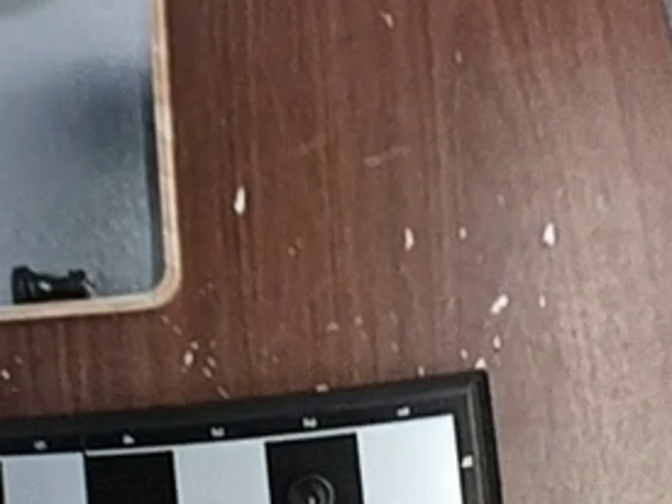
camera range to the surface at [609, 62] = 0.317 m
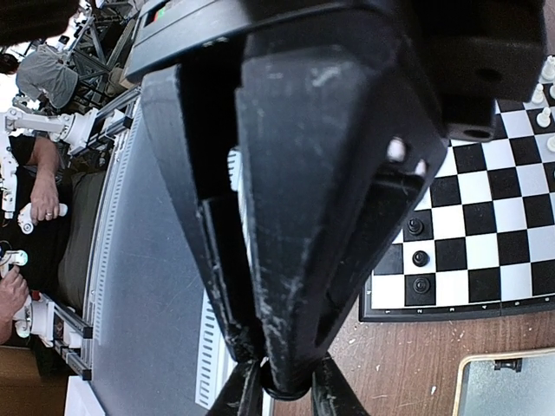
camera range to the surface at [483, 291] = 0.218 m
